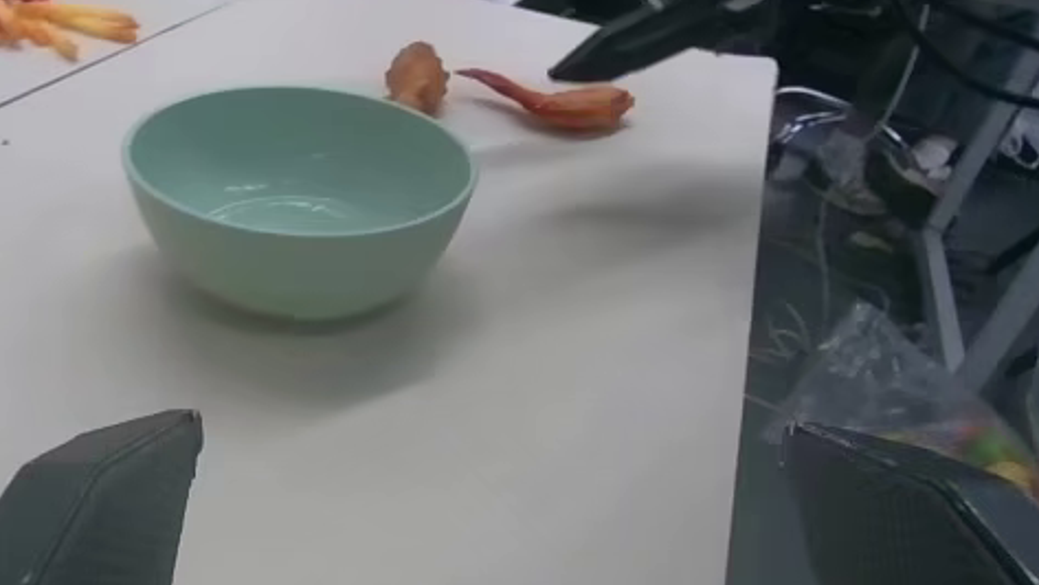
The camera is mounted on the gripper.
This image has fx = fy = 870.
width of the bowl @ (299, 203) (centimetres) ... 11.4
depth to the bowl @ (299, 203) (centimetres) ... 37.1
